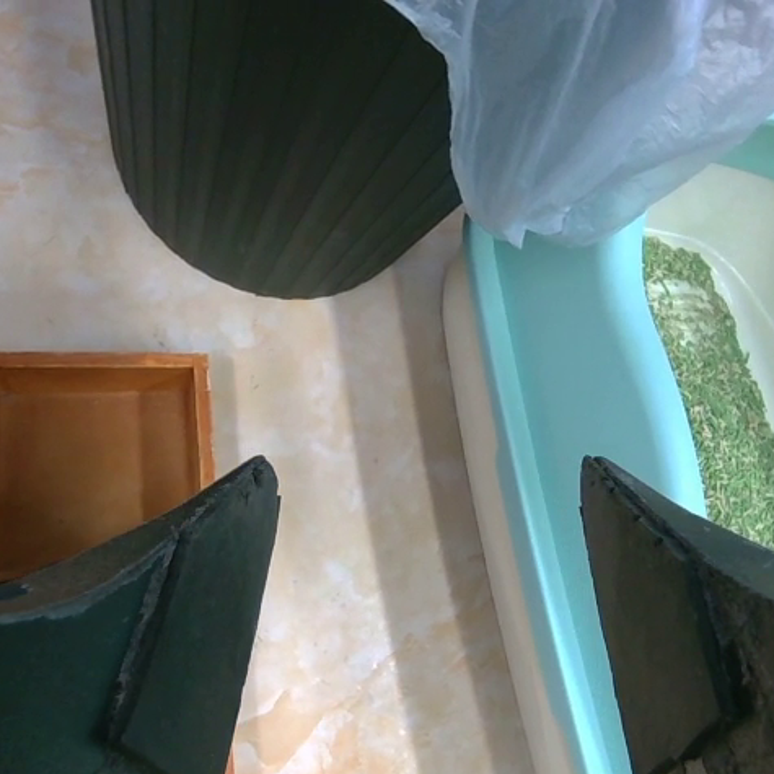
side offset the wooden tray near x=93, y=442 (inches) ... 6.3 to the left
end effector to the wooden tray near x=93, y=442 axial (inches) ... 3.6
